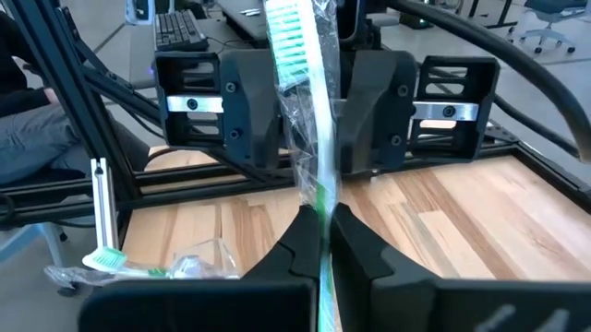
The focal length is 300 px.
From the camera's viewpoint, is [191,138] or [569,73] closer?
[191,138]

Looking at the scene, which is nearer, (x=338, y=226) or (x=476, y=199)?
(x=338, y=226)

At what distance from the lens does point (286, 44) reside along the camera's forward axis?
0.096 meters

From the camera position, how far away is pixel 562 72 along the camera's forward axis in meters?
3.233

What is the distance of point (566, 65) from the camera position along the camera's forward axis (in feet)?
11.086

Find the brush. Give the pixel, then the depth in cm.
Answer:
[321,121], 9.6 cm

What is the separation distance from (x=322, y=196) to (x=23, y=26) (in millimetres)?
397

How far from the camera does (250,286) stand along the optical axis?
3.5cm

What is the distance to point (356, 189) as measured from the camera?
0.528 m

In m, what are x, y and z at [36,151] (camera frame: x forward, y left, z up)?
(0.936, 0.817, 0.049)

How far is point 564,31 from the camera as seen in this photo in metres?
4.164

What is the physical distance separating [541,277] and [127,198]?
60.7 cm

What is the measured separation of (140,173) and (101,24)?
163.26 inches

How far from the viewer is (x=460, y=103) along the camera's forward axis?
157mm

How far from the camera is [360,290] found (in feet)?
0.214

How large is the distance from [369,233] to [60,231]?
1727 mm

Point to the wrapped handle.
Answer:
(323, 249)

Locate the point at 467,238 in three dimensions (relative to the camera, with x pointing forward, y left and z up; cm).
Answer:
(44.5, -25.8, -10.7)

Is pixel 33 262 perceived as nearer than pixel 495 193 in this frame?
No
